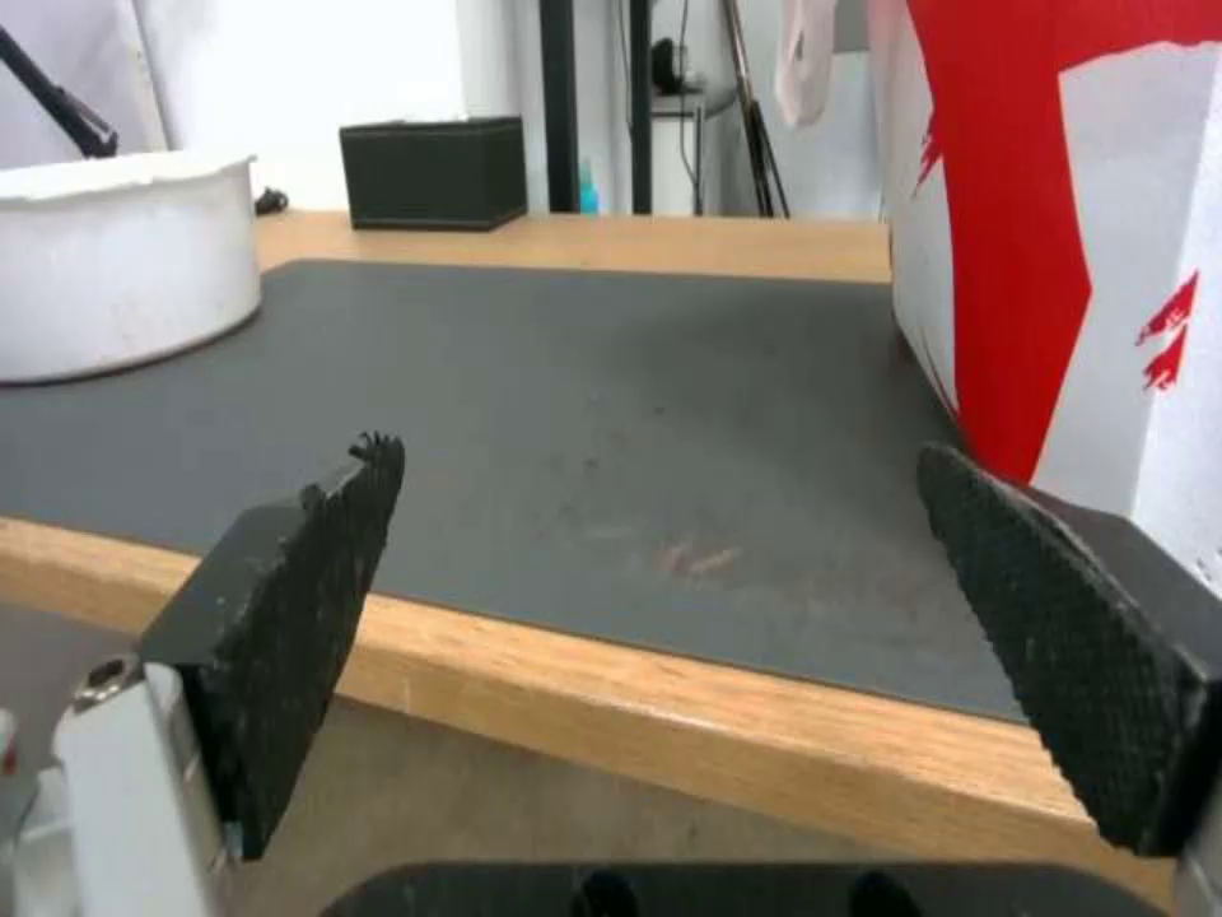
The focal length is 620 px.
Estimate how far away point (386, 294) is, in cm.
56.6
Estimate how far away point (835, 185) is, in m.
2.804
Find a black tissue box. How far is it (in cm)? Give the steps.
Pixel: (452, 173)
Edge pixels: (345, 178), (525, 171)
Size in the image = sqrt((525 - 345)^2 + (178 - 171)^2) = 180 px
Real size ≈ 23.1 cm
Depth = focal length * real size / size in the image = 620 * 23.1 / 180 = 79.6 cm
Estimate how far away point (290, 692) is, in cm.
8.4
